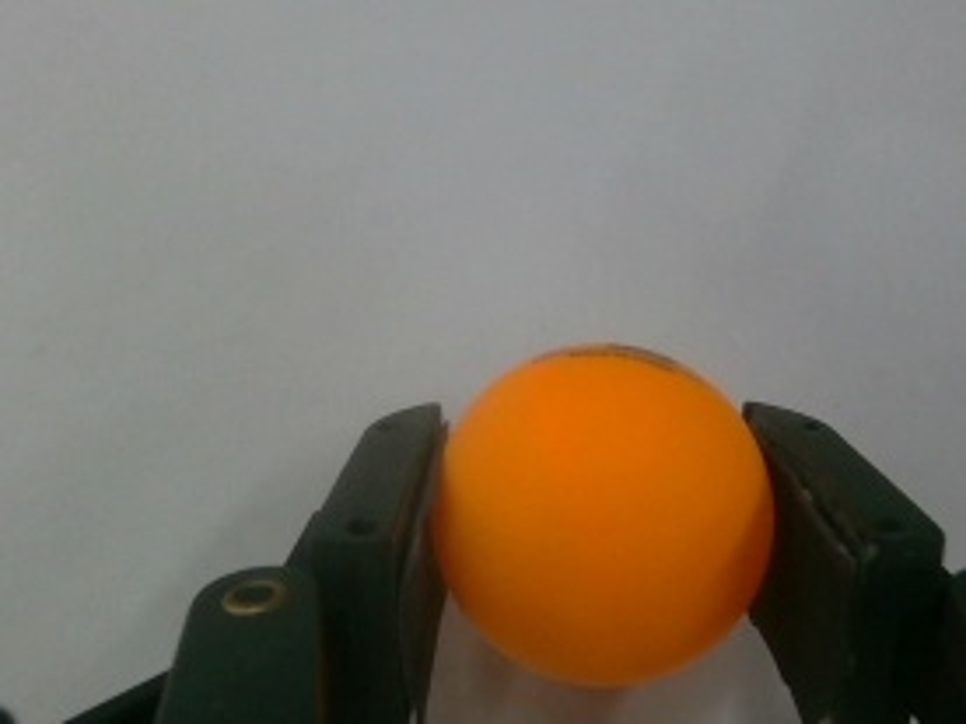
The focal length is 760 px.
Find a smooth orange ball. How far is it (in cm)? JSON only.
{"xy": [603, 519], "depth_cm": 6.8}
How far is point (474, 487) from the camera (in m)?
0.074
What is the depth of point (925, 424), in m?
0.141
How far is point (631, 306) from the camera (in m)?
0.149
